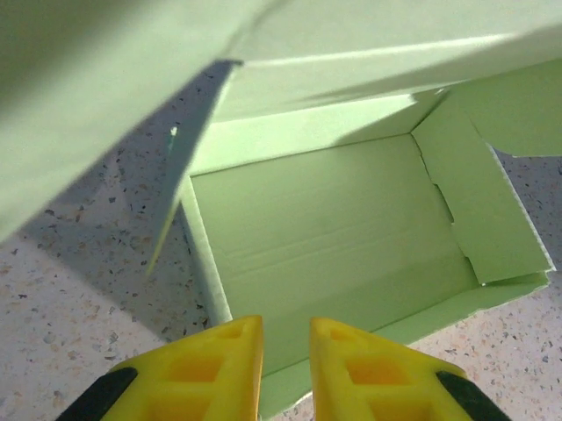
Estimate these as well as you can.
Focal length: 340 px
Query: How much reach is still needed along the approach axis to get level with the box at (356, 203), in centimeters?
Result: about 10.2 centimeters
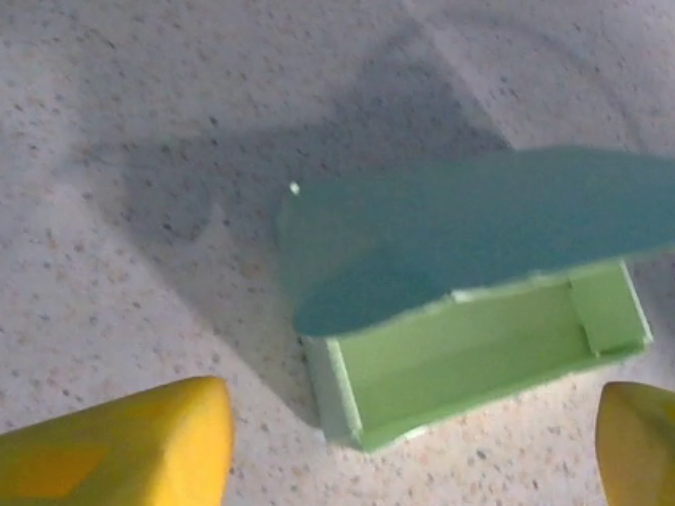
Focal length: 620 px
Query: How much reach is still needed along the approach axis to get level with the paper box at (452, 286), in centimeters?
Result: about 4.5 centimeters
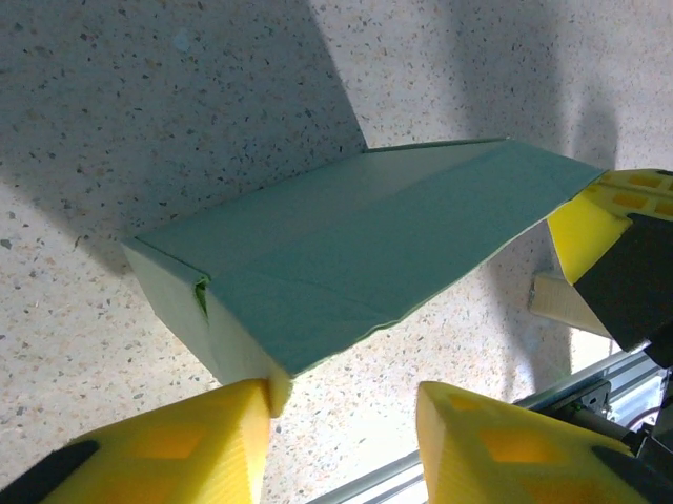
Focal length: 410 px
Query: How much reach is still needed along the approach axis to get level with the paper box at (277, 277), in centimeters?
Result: about 2.5 centimeters
